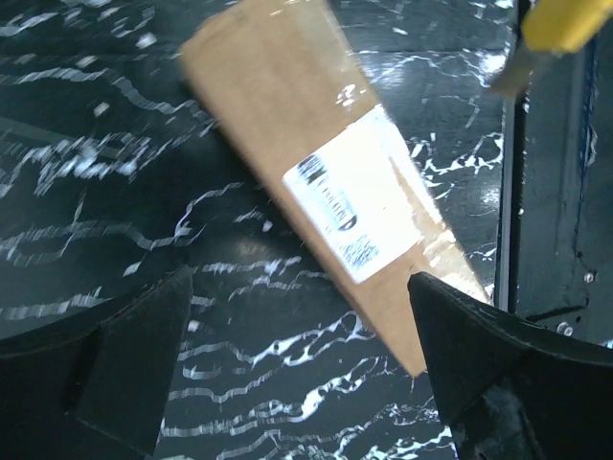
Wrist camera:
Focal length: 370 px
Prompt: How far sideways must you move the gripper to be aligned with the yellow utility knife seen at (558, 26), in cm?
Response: right: 6.9 cm

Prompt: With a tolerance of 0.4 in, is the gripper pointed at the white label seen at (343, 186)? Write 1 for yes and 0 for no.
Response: 0

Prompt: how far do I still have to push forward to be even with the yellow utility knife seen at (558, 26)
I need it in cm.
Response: 2.5 cm

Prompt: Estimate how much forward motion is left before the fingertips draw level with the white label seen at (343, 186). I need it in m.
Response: 0.064 m

